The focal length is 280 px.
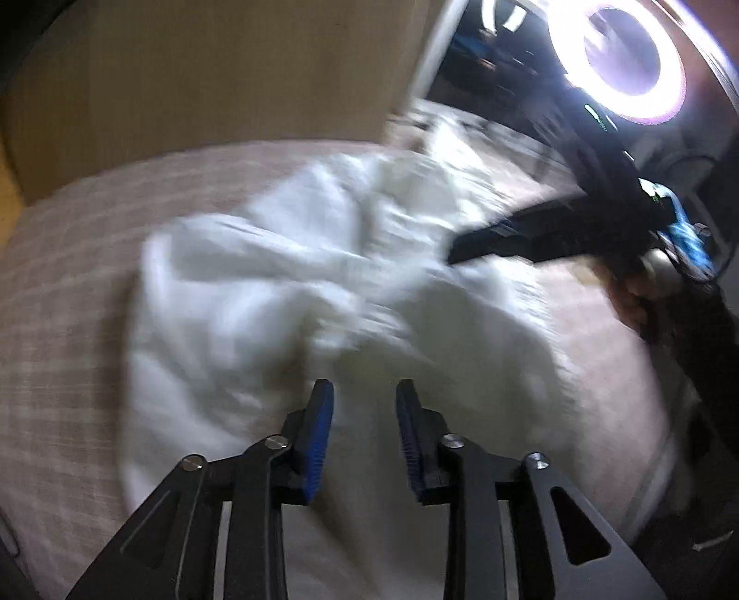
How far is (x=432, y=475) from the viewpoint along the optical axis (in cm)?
6.7

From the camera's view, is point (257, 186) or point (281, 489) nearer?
point (281, 489)

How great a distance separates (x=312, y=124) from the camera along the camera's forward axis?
0.29m

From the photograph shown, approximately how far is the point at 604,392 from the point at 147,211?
21.75 inches

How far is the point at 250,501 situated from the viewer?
2.02 inches

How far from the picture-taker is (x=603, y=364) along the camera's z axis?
0.889 feet

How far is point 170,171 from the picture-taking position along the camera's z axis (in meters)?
0.23

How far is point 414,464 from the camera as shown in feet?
0.24

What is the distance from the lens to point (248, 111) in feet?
0.80

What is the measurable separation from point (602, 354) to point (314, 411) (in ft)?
1.25

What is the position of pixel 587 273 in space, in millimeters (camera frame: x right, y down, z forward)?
(351, -60, 350)

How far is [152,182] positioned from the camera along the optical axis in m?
0.22

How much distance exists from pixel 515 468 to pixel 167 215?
30.7 cm

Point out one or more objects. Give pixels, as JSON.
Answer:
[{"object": "crumpled white shirt", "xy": [277, 277]}, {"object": "checked bedspread", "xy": [69, 277]}, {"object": "bright ring light", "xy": [619, 60]}]

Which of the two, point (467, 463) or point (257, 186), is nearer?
point (467, 463)

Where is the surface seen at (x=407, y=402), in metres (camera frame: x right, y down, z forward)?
(0.015, 0.034, 0.102)

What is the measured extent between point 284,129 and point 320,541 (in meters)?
0.39
